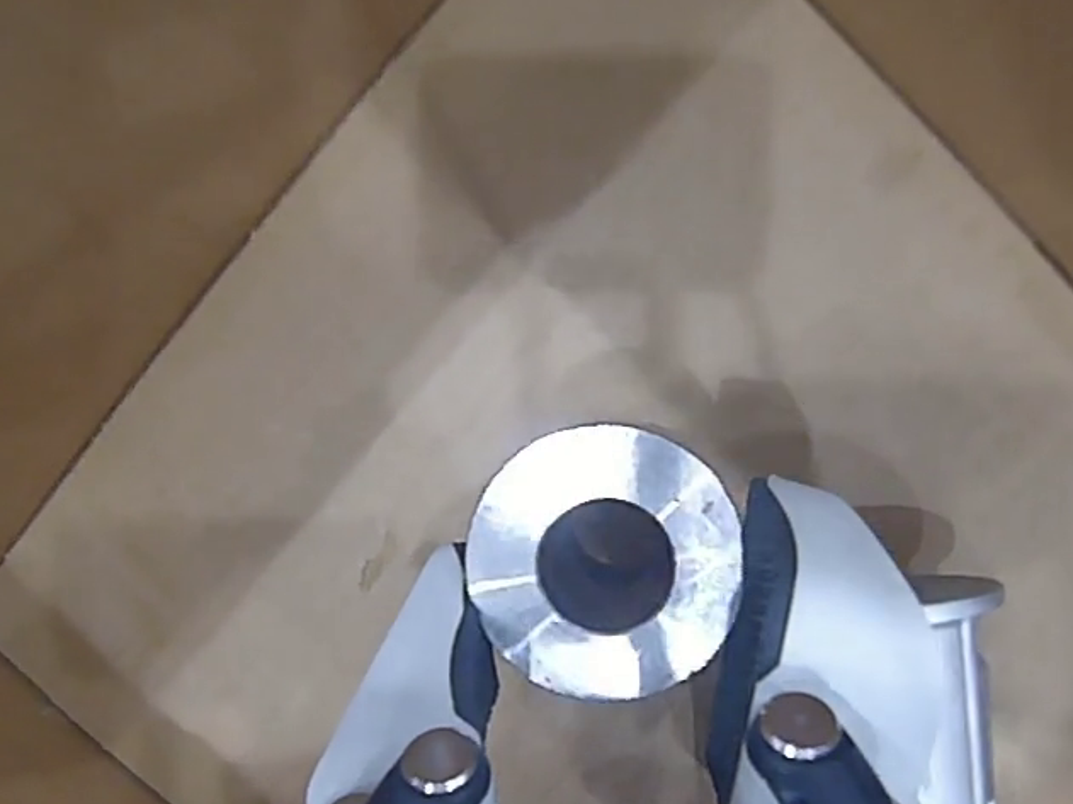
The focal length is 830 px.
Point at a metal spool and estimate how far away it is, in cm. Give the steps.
Location: (670, 517)
Endpoints: (602, 424), (602, 701)
Size in pixels = 701 − 424 = 277 px
Real size ≈ 3.8 cm
Distance = focal length × real size ÷ size in pixels = 830 × 3.8 ÷ 277 = 11.4 cm
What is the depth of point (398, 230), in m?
0.162
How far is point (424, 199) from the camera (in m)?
0.160
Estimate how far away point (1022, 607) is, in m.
0.174
